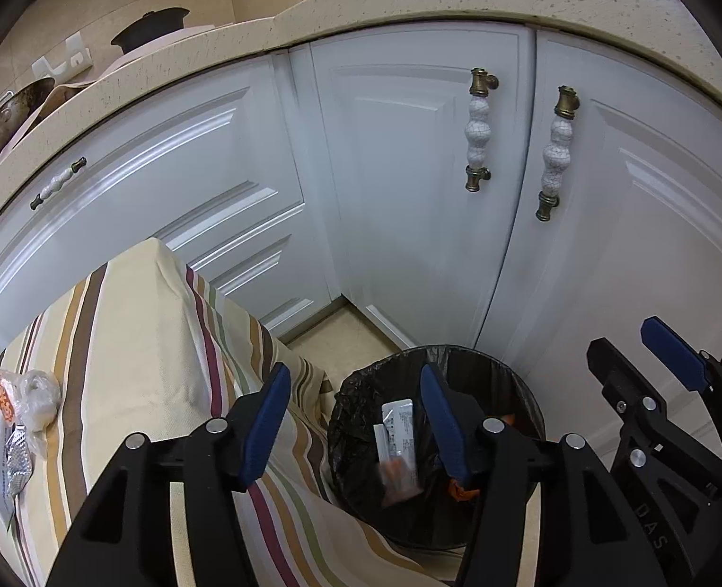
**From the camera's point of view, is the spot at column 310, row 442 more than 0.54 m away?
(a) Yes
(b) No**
b

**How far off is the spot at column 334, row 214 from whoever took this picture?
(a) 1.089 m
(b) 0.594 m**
b

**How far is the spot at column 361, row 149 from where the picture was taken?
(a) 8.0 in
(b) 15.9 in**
b

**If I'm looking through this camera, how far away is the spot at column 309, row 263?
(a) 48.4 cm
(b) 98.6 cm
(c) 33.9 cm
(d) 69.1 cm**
d

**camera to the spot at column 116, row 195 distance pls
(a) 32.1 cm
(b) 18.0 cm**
a

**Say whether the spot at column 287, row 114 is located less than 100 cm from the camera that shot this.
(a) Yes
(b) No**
a

